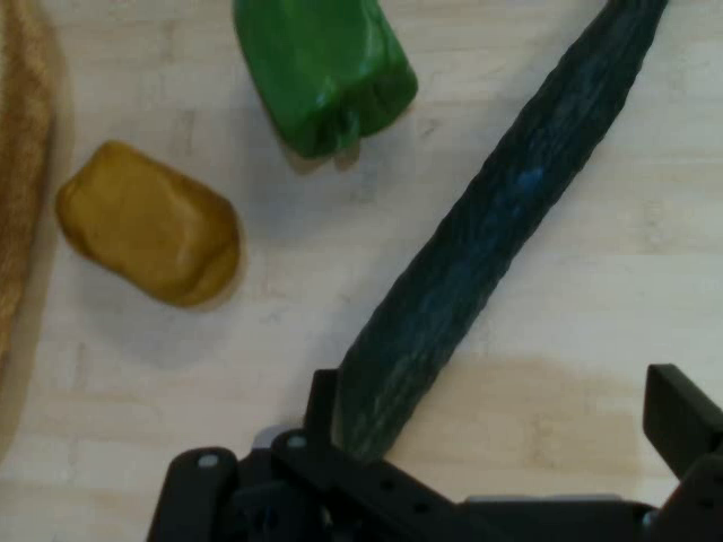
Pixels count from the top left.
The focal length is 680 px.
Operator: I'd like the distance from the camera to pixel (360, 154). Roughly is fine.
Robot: Looks like 341 mm.
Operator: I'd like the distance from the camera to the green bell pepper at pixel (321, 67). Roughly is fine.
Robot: Looks like 281 mm.
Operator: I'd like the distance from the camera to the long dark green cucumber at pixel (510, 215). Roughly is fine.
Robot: Looks like 288 mm.
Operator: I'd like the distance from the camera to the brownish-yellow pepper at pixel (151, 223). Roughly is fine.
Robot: Looks like 307 mm.
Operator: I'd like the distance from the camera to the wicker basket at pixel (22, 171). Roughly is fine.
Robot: Looks like 356 mm.
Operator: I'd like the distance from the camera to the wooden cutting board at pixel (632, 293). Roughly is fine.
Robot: Looks like 314 mm.
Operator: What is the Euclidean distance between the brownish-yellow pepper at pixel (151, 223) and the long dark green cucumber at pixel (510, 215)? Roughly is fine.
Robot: Looks like 157 mm.
